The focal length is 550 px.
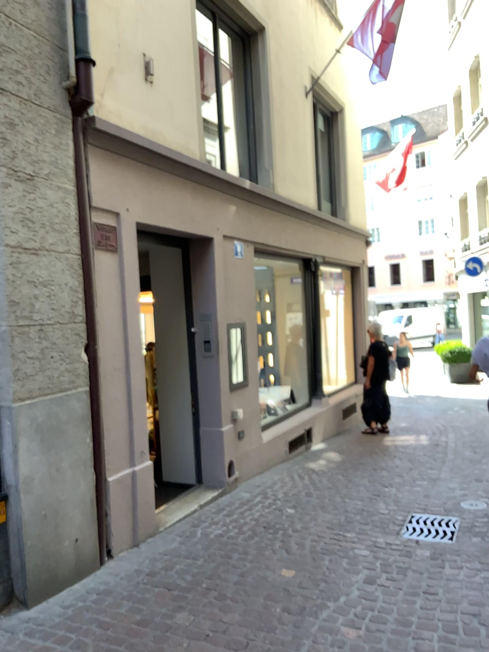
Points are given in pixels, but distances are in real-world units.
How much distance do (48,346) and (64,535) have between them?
110cm

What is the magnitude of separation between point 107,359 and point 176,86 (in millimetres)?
2440

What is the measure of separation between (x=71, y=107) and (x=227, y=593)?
3018 millimetres

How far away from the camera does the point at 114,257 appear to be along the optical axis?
374cm

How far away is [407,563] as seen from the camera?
3477mm

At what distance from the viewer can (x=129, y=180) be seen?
3955 mm

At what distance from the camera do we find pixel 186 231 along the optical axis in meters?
4.62

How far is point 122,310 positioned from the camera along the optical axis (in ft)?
12.4

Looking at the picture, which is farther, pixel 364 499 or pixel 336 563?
pixel 364 499

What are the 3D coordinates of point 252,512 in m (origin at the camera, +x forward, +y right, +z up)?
(4.52, 0.05, -1.55)

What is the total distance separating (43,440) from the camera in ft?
10.1

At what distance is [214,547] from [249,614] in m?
0.94

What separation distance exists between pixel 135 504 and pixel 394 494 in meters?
2.42

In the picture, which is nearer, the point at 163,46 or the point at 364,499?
the point at 163,46

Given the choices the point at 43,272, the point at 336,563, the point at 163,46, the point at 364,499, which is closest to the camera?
the point at 43,272

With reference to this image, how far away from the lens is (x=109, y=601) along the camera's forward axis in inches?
118

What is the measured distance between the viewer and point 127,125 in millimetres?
3992

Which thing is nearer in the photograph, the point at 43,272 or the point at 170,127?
the point at 43,272

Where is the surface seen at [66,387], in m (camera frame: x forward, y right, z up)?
(3.26, -1.06, -0.37)

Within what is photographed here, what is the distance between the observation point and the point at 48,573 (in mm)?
3064

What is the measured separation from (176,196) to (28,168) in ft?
5.16

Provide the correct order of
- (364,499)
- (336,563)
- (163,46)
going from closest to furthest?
(336,563), (163,46), (364,499)

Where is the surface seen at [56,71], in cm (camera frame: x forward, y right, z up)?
(331, -114, 152)
